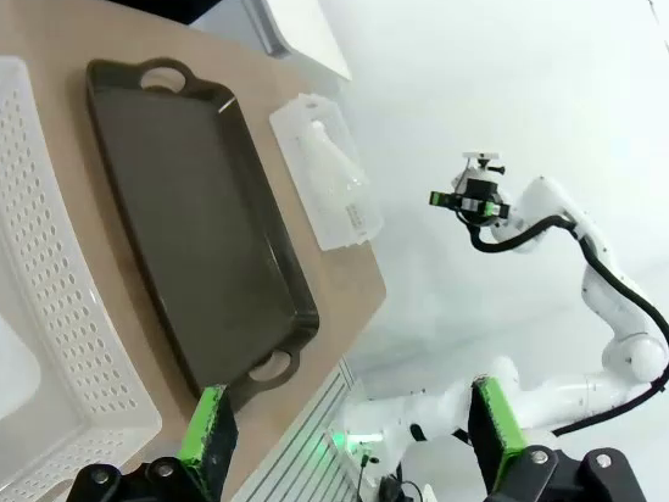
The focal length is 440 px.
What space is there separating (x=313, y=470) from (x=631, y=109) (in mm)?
1603

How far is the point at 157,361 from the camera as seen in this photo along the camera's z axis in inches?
15.02

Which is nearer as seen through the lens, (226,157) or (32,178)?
(32,178)

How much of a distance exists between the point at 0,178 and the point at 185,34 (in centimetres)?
43.3

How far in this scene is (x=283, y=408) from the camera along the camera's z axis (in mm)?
542

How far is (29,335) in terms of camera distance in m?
0.271

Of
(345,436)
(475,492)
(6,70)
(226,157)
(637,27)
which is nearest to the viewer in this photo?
(6,70)

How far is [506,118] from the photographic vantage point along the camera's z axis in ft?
4.881

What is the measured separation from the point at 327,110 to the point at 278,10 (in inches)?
13.92

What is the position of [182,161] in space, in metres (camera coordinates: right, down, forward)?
(-0.183, -0.108, 0.503)

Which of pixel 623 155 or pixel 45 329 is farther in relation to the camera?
pixel 623 155

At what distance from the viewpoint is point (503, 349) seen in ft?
5.715

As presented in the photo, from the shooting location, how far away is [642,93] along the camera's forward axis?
1.306 metres

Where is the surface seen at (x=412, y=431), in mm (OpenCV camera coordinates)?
(174, 403, 920)

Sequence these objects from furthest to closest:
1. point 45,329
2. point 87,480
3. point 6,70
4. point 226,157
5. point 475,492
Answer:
point 475,492
point 226,157
point 45,329
point 6,70
point 87,480

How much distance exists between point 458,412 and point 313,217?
524 millimetres

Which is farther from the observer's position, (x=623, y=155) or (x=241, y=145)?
(x=623, y=155)

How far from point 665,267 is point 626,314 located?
1.083 meters

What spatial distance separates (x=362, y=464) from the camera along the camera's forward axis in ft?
3.039

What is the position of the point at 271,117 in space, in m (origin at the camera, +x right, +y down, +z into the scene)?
(-0.113, -0.238, 0.758)

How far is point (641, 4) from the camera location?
1.201m

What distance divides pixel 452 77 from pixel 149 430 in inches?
60.87

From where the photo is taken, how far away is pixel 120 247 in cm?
38.2
